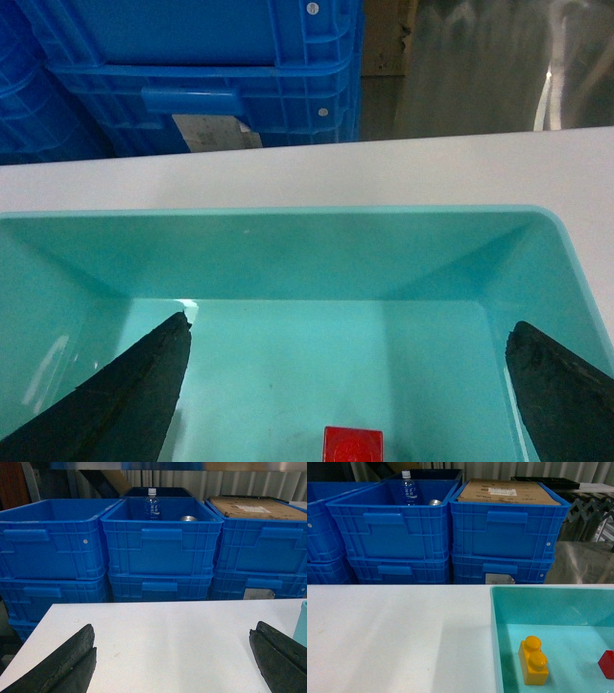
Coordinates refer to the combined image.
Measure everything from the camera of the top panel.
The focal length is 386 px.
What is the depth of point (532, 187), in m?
0.33
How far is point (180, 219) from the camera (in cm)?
20.9
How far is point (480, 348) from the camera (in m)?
0.25
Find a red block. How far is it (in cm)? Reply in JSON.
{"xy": [353, 445], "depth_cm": 18.0}
